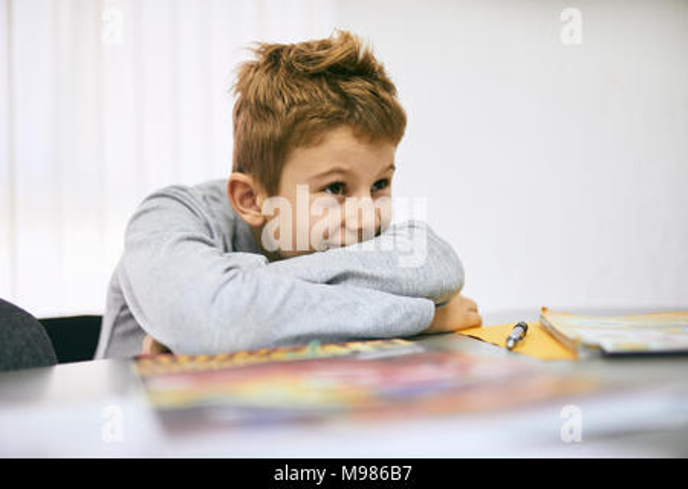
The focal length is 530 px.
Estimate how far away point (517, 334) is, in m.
0.569
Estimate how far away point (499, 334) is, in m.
0.580
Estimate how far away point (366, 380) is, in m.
0.377
